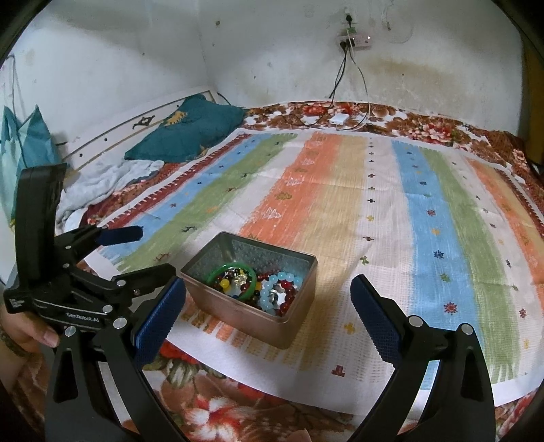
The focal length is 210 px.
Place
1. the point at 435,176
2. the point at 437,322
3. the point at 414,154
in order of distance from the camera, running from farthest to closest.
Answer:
1. the point at 414,154
2. the point at 435,176
3. the point at 437,322

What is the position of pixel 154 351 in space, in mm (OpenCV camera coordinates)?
(-48, 53, 65)

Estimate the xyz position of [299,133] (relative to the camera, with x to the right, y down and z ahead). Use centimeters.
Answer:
(11.5, -37.0, 80.5)

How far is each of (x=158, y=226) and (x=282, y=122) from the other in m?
0.81

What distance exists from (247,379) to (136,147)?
99.6cm

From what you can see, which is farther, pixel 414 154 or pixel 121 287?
pixel 414 154

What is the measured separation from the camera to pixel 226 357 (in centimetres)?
20.2

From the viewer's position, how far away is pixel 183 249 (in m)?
0.36

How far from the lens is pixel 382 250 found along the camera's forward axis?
0.30 metres

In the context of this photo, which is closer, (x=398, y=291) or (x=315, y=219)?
(x=398, y=291)

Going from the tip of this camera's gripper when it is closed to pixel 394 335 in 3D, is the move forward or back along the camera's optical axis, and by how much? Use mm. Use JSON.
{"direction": "back", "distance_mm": 67}

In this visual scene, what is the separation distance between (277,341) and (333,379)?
0.07 meters

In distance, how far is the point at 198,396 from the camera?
0.526 ft

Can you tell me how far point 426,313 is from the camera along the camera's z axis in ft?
0.64

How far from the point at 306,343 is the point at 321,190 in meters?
0.34

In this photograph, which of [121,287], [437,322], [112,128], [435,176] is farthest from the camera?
[112,128]

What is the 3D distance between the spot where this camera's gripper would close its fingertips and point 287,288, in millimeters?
145

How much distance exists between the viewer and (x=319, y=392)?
0.500ft

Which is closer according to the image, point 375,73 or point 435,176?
point 435,176

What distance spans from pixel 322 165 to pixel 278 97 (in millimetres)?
829

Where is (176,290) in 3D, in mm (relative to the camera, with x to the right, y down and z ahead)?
(-48, 34, 94)

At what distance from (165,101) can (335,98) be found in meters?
0.96

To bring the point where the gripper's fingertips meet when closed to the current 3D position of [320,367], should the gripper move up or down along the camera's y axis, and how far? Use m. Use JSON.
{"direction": "down", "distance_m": 0.114}

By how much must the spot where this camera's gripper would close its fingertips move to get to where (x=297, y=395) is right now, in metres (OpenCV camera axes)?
(0.025, 0.135, 0.026)

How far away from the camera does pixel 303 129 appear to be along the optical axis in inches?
33.24

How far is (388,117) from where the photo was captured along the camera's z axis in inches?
31.53

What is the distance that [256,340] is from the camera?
21.7cm
